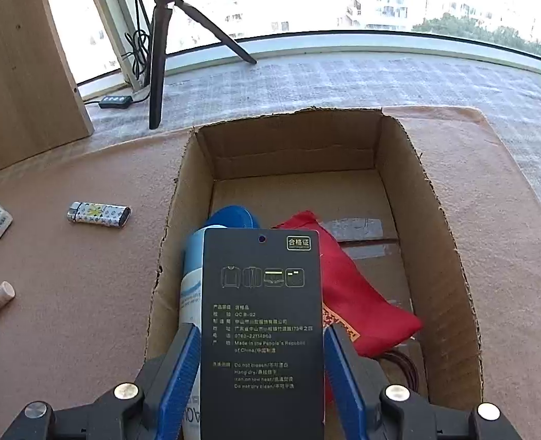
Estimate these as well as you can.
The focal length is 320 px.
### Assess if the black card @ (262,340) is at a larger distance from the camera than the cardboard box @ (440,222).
No.

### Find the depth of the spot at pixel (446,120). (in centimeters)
About 33.1 centimeters.

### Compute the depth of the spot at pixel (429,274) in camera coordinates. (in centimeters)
Estimated at 18.6 centimeters.

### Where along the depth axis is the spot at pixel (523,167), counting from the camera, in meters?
The camera is 0.283 meters from the spot at pixel (523,167).

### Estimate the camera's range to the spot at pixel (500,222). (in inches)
Maybe 9.5 inches.

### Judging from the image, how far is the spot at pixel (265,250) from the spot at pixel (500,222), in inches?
About 9.6 inches.

